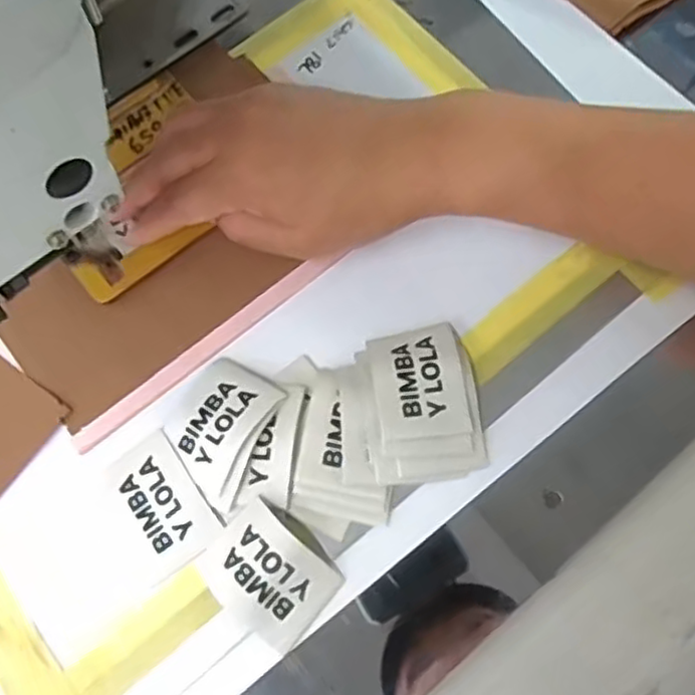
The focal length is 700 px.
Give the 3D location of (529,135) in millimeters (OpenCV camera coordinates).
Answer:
(76, -88, 292)

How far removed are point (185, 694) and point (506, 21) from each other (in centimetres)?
38.3

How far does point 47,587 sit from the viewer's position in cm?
30.6

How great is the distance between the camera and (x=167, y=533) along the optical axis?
1.020 feet

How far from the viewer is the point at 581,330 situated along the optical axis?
34.1 cm

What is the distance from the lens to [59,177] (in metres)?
0.247

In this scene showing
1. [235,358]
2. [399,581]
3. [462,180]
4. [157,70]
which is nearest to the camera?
[462,180]

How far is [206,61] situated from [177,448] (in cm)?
21.8

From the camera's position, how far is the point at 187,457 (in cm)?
31.8

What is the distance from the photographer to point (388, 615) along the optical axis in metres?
0.618

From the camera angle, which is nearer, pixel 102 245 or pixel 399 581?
pixel 102 245

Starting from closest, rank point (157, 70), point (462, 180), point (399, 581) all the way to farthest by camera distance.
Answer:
point (462, 180) < point (157, 70) < point (399, 581)

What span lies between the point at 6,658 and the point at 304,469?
0.483 ft

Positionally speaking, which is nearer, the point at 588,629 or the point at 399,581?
the point at 588,629

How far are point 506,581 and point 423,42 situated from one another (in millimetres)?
447

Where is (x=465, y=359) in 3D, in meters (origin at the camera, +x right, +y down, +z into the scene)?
(0.055, 0.005, 0.326)

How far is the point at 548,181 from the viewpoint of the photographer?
0.957 ft

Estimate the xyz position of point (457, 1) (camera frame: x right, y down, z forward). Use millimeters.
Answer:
(63, -198, 404)

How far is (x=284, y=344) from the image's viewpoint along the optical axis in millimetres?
339

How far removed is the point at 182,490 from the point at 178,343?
0.072 m

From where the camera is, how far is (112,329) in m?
0.345

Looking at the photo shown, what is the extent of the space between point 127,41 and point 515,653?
0.362 metres

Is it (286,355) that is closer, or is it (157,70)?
(286,355)
